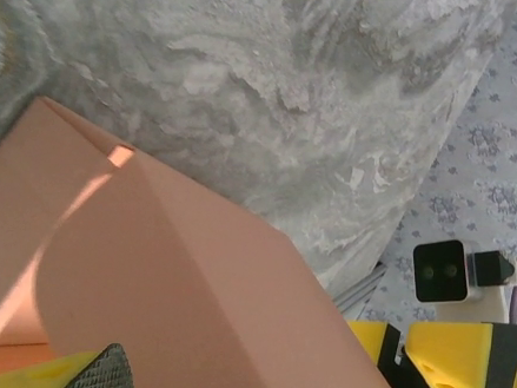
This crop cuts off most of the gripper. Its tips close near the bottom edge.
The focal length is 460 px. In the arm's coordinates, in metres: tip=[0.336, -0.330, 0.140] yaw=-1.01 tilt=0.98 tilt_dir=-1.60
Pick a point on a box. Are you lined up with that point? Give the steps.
Box: pixel (198, 308)
Spot straight below the gripper: (55, 157)
Offset right in the picture: about -0.004 m
Offset up in the picture: about -0.013 m
Picture right, in the arm's axes = (cos(yaw), sin(yaw)) = (cos(-1.01), sin(-1.01)) = (0.532, -0.847)
Picture up, in the arm's axes = (-sin(yaw), cos(yaw)) = (0.847, 0.532)
Move = offset right * picture right + offset up * picture up = -0.004 * (0.532, -0.847) + (-0.013) * (0.847, 0.532) = (-0.013, -0.004) m
Goal = tip + move = (0.336, -0.330) + (-0.013, -0.004) = (0.323, -0.334) m
Distance to move = sqrt((-0.013)^2 + (-0.004)^2) = 0.014 m
Lined up (within 0.02 m)? 0.014 < 0.02, so yes
